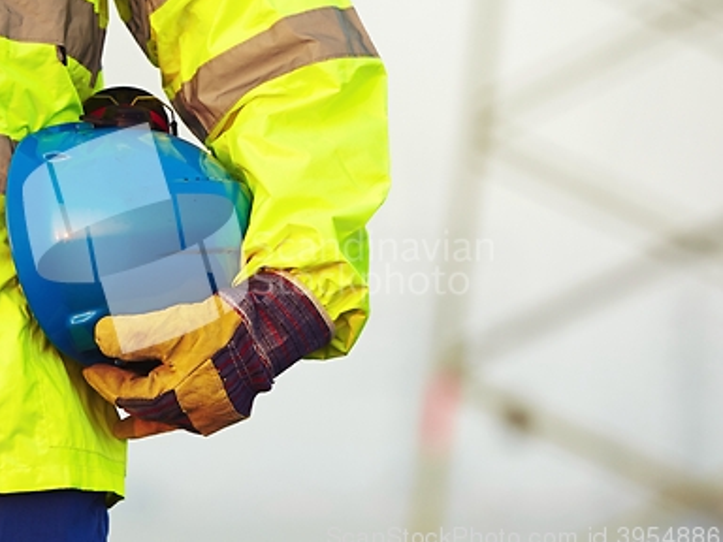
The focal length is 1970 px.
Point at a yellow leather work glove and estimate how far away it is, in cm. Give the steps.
Location: (208, 356)
Opposite edges: (102, 396), (322, 309)
Apparent size = √((322 - 102)² + (396 - 309)²) = 237 px
Real size ≈ 21.0 cm
Distance = focal length · real size / apparent size = 1970 · 21.0 / 237 = 174.6 cm
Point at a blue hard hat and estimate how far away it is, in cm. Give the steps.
Location: (117, 226)
Opposite edges: (12, 245), (249, 204)
Apparent size = √((249 - 12)² + (245 - 204)²) = 241 px
Real size ≈ 22.0 cm
Distance = focal length · real size / apparent size = 1970 · 22.0 / 241 = 179.8 cm
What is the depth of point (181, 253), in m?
1.799
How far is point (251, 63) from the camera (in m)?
1.861
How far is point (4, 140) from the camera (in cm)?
180.8
